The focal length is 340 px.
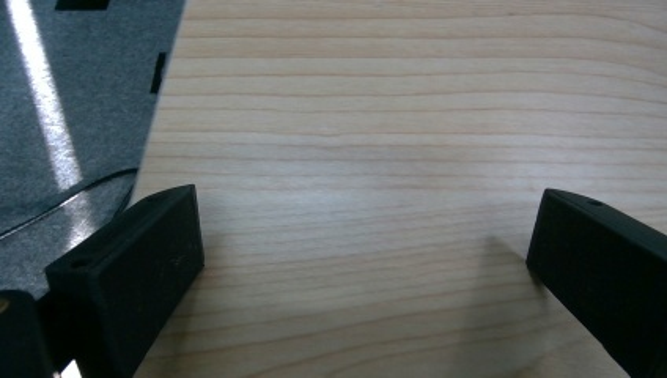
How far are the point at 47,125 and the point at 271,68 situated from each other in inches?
43.62

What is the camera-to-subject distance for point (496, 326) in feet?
0.295

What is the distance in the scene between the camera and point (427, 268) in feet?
0.316

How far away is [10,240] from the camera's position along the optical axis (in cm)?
79.4

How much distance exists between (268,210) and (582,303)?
0.266ft

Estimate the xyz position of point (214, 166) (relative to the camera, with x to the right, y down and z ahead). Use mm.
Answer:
(-38, -7, 110)

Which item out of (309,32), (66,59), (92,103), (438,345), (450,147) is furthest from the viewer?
(66,59)

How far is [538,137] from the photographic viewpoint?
0.115m

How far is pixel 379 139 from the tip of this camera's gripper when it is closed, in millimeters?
25

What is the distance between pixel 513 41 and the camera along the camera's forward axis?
0.134 meters

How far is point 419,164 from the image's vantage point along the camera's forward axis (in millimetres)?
110

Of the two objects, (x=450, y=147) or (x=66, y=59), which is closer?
(x=450, y=147)

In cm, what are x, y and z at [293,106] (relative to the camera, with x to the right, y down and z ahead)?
(-1.4, -2.9, 12.0)

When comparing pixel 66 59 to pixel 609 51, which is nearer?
pixel 609 51

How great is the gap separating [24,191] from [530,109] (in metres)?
1.110

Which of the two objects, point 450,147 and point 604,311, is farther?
point 450,147

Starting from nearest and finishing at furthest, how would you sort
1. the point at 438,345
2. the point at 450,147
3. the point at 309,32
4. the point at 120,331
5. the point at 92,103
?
the point at 120,331, the point at 438,345, the point at 450,147, the point at 309,32, the point at 92,103

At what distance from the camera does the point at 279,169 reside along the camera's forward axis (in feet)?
0.360

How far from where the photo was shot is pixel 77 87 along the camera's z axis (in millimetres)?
979

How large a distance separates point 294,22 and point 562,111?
0.347 feet

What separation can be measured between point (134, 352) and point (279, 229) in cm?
4.7

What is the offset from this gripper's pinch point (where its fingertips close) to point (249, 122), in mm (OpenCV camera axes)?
(-39, -31, 4)

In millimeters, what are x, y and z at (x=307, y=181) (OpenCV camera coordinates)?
(-8, -2, 108)

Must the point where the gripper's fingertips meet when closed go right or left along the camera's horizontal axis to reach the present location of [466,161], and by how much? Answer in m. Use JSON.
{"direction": "right", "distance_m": 0.034}

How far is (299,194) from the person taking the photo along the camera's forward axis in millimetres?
106

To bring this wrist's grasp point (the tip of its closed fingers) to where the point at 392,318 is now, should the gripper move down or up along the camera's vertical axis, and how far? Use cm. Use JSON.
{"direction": "down", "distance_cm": 2.7}

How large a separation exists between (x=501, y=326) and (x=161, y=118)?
0.406ft
